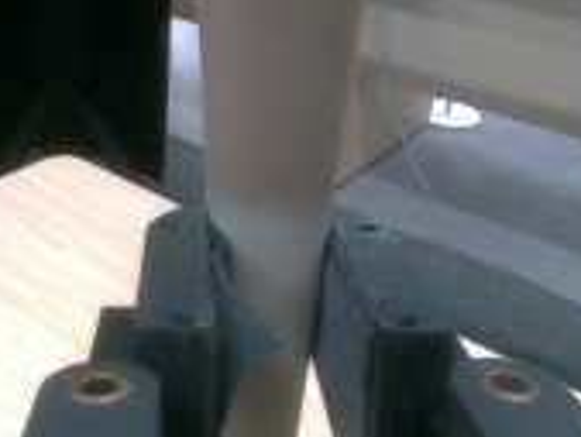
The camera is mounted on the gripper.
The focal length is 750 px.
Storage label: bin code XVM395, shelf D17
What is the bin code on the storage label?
XVM395

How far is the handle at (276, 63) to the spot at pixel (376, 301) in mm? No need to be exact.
The distance is about 27 millimeters.

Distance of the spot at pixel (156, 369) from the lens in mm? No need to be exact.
Looks like 76 millimeters.

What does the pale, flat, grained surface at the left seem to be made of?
Light wood

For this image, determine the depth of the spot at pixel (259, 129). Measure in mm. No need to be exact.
It's about 81 millimeters away.

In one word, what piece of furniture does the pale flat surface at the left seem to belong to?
Table

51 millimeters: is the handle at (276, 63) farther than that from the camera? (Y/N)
Y

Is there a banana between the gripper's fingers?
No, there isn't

